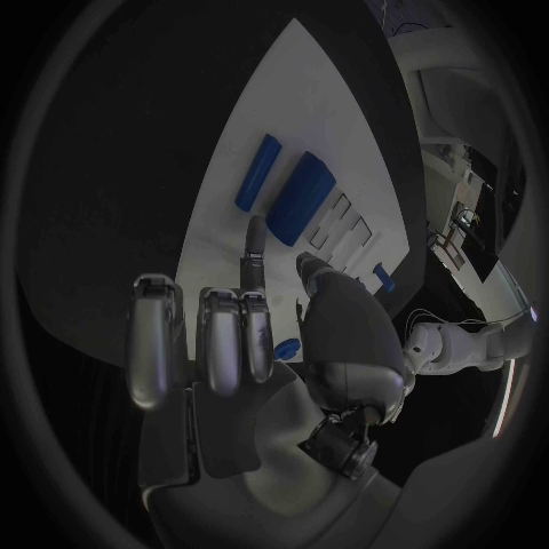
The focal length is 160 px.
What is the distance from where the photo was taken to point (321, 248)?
171 millimetres

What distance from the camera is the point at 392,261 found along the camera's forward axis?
26.2cm

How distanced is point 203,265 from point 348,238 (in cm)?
16.1

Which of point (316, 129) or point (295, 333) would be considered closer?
point (316, 129)

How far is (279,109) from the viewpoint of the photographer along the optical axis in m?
0.09

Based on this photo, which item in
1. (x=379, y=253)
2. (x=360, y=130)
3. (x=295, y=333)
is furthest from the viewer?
(x=295, y=333)

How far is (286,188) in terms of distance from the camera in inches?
4.76

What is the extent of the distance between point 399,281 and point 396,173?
30.5cm

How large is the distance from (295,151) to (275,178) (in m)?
0.03

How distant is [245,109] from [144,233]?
12.8 centimetres

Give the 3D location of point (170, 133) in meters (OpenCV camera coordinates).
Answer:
(-0.075, -0.085, 0.083)

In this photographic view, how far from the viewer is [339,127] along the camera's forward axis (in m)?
0.11

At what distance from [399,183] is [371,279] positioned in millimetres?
154

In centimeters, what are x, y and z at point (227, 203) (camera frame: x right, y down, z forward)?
(-3.8, -5.0, 12.6)

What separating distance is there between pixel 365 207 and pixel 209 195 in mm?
180

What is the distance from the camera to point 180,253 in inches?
5.59

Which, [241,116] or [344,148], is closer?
[241,116]

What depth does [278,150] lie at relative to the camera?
0.328 ft

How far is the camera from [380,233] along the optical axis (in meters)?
0.20

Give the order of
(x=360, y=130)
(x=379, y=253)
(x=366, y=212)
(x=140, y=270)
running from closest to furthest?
(x=360, y=130) < (x=140, y=270) < (x=366, y=212) < (x=379, y=253)

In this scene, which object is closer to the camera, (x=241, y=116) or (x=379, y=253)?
(x=241, y=116)

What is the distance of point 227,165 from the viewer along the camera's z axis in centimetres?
10.8

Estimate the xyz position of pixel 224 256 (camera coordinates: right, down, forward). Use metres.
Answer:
(-0.045, -0.013, 0.146)
